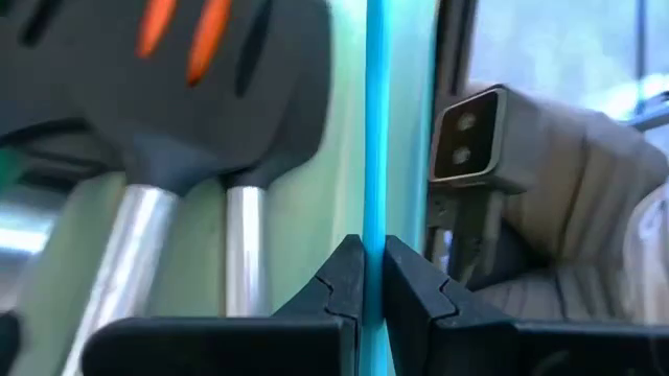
Straight-line distance, the thin strip at (373, 226) to the slim teal spatula at (373, 124)? [centimetres] Just the number.
2.9
how far away is the slim teal spatula at (373, 124) from the camera in this shot
[centimetres] Just the number.
9.6
At what distance from the camera does the thin strip at (373, 226) appear? [centimetres] Just the number.
9.4
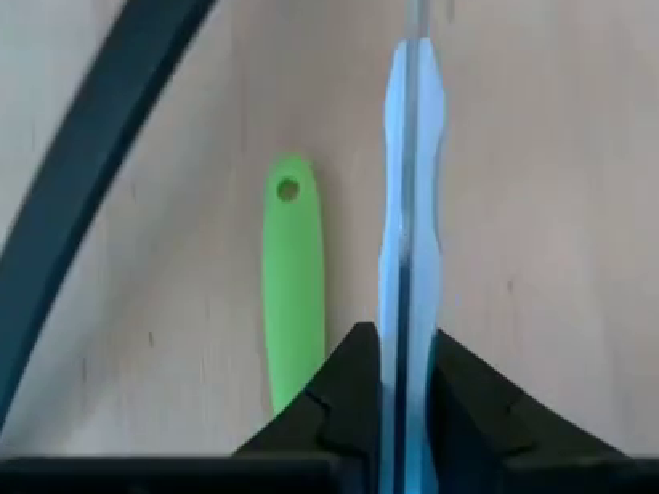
Straight-line distance, pixel (364, 398) to the green spatula at (292, 278)? [centimetres] Just the number.
7.7
how far away is the green spatula at (292, 278) from the camera in this shot
[centimetres] Just the number.
14.5
At what distance from the camera does pixel (212, 425) appear? [centimetres] Just the number.
15.1
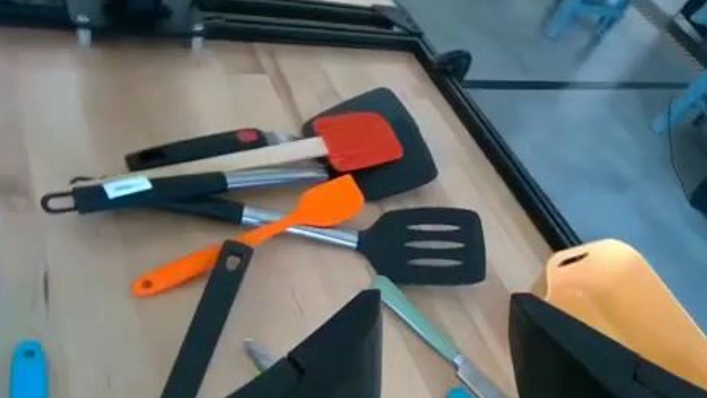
Straight-line distance, the red spatula at (361, 142) to pixel (621, 139)? [centimetres] Just the number.
259.8
how far away is pixel (523, 373) from the camera in this shot
[centimetres] Just the number.
9.1
At what distance from the camera does pixel (685, 22) appear? [centimetres] Just the number.
365.7
